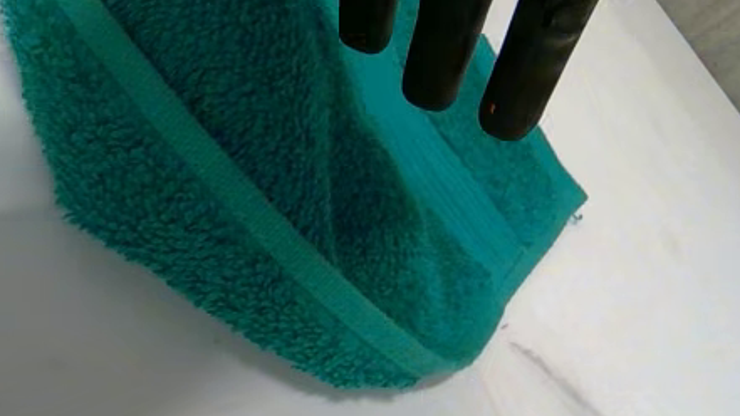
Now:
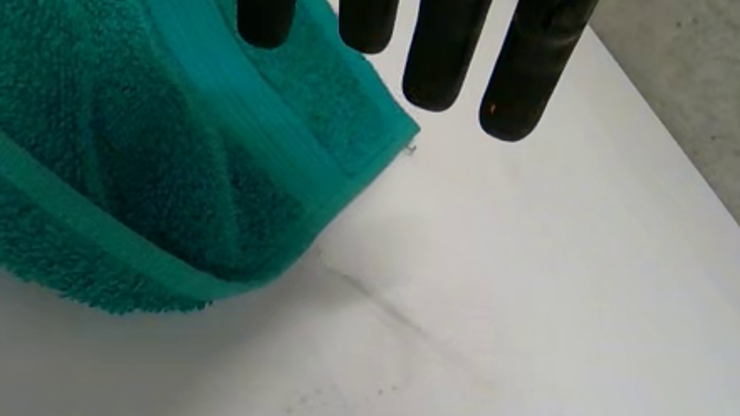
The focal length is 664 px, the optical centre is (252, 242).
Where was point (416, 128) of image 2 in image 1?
[584, 196]
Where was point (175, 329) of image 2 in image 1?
[383, 406]
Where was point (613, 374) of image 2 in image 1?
out of view
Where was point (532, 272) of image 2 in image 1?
[700, 355]
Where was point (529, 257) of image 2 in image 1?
[695, 338]
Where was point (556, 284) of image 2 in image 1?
[723, 369]
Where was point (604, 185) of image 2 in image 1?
out of view
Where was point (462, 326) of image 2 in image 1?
[639, 412]
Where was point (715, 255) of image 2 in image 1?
out of view
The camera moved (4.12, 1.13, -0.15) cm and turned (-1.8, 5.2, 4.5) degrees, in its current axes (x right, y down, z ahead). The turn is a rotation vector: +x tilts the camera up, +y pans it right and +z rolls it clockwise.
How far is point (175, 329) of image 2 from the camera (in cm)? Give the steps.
Same point in image 1: (383, 406)
Lens distortion: small
Without the rotation = (383, 406) rotated by (1.8, -5.2, -4.5) degrees = (332, 374)
Shift in x = 332 - 175 = 157 px
Pixels from centre = 332 - 252 = 80 px
Depth = (focal length · move right - pixels from centre · move ahead) / shift = (664 · 4.12 - 80 · (-0.15)) / 157 = (2735.68 - (-12)) / 157 = 2747.68 / 157 = 17.5 cm
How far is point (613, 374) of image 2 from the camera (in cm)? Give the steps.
Same point in image 1: out of view, so can't triangulate
Depth by eye ≈ 29.6 cm
